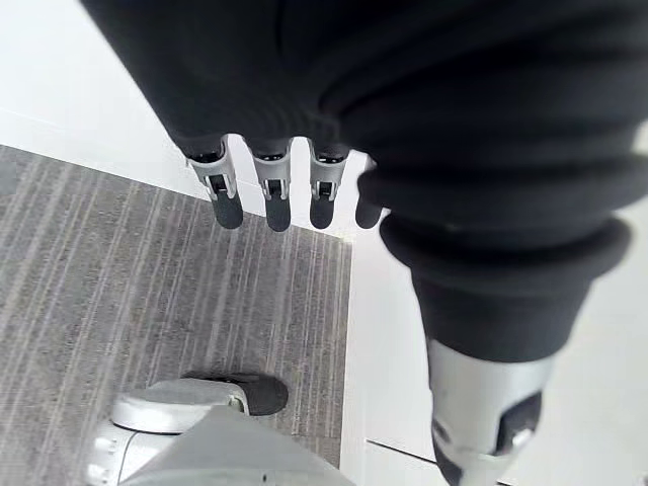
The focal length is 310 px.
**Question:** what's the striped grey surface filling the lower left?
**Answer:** The floor, probably carpet

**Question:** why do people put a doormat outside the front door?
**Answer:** So people can wipe dirt and water off their shoes before coming in.

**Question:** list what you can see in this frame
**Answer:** A black robot hand with grey, dark-tipped fingers, a light grey rounded part at the bottom, a striped grey floor and white walls or panels.

**Question:** closer to camera: the floor at column 152, row 284 or the point at column 405, row 470? Answer in JSON.
**Answer:** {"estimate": "point at column 405, row 470"}

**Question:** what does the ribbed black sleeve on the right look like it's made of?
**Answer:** Black rubber or soft plastic

